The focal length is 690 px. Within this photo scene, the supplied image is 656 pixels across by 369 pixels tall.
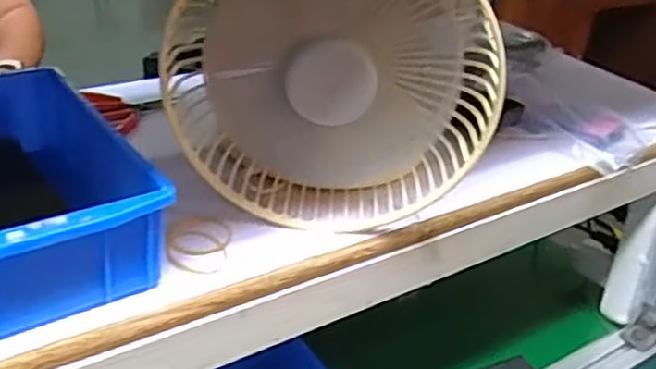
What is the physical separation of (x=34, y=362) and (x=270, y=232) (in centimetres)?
15.6

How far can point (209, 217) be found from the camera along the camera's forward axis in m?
0.450

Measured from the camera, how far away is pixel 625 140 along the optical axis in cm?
59.3

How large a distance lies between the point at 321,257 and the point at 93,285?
0.136m

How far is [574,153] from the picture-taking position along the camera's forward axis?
0.564 meters

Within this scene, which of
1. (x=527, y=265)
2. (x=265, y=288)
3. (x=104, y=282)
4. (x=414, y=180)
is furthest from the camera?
(x=527, y=265)

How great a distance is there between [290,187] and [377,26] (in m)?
0.126

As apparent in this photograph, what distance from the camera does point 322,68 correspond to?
40.2 cm

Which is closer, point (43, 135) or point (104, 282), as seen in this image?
point (104, 282)

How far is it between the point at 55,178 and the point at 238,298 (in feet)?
0.477

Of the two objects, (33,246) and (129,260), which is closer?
(33,246)

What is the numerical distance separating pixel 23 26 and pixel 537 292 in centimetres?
80.2

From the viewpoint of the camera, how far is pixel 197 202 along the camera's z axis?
467mm

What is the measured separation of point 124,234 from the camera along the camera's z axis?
13.83 inches

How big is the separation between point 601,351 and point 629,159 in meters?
0.254

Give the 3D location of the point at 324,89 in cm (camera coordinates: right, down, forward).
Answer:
(-0.2, -5.7, 40.8)

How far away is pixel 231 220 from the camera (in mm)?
446

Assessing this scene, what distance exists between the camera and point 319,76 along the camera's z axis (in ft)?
1.327

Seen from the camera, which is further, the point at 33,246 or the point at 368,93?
the point at 368,93

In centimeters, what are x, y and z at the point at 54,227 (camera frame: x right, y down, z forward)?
(-12.5, 1.9, 31.7)

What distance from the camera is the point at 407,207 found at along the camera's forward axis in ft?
1.449

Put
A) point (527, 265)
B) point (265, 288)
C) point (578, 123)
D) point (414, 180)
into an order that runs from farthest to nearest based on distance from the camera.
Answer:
point (527, 265), point (578, 123), point (414, 180), point (265, 288)

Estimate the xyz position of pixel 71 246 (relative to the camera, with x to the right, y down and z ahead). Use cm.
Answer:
(-12.4, 3.0, 33.6)
